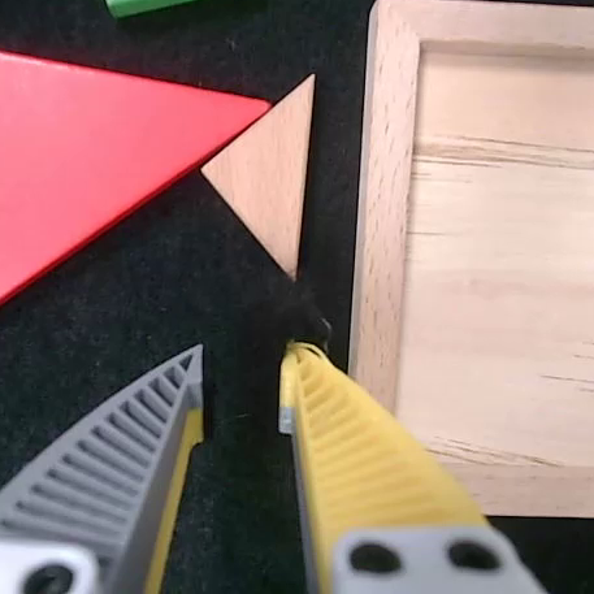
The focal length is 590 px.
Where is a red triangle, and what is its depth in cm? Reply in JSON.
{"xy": [60, 178], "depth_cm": 13.2}
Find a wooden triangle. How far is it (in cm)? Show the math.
Pixel: (268, 186)
Opposite edges: (203, 166), (305, 176)
Size in pixels = sqrt((305 - 203)**2 + (176 - 166)**2) = 102 px
Real size ~ 2.4 cm
Distance = focal length * real size / size in pixels = 590 * 2.4 / 102 = 13.9 cm
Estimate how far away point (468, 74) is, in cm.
14.3
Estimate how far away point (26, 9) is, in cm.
14.0
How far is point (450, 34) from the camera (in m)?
0.139
